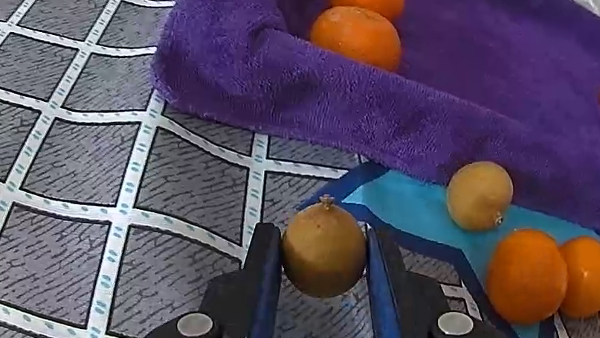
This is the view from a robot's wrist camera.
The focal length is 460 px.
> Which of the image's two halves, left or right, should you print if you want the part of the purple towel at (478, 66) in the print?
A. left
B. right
B.
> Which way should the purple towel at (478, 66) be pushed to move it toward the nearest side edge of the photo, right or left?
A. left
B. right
B.
